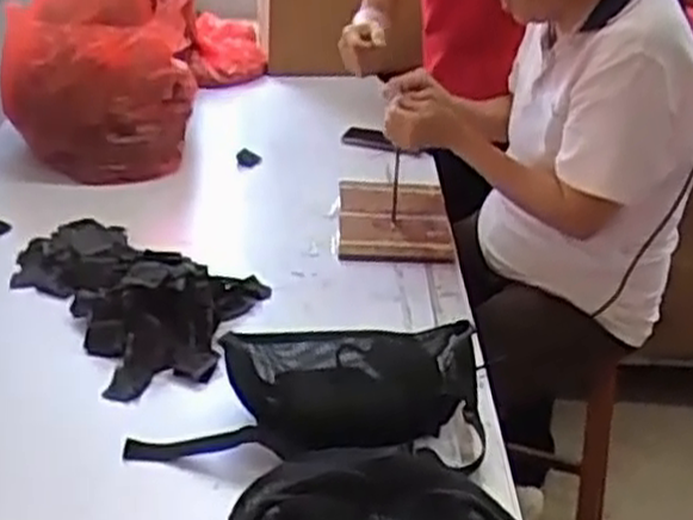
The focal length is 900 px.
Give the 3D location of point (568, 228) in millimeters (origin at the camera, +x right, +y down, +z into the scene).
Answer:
(337, -48, 1375)

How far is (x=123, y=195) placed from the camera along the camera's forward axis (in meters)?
1.646

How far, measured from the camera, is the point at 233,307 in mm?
1233

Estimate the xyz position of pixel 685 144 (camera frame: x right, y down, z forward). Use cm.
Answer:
(46.4, -15.8, 124.4)

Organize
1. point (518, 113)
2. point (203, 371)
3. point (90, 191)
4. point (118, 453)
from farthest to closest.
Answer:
point (90, 191) → point (518, 113) → point (203, 371) → point (118, 453)

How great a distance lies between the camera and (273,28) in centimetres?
245.5

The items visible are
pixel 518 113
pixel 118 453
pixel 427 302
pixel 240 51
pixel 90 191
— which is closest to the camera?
pixel 118 453

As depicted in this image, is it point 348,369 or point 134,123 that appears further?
point 134,123

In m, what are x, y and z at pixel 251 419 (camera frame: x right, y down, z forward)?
(-0.105, 0.175, 0.985)

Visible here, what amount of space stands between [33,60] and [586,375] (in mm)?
1045

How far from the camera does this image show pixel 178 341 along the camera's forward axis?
1161 mm

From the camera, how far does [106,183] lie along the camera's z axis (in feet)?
5.319

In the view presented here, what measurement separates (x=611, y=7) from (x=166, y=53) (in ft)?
2.636

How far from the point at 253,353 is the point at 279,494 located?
0.228 metres

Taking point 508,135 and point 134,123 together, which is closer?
point 508,135

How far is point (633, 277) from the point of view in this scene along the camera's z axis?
1320 mm

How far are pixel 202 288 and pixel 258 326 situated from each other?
0.112m

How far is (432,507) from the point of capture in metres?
0.838

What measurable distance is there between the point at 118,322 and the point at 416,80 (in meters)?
0.587

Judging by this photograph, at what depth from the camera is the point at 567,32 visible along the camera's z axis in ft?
4.321

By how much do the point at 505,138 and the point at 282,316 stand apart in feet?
1.638

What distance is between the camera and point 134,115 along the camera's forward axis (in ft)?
5.335

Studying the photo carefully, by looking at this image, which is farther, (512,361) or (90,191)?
(90,191)
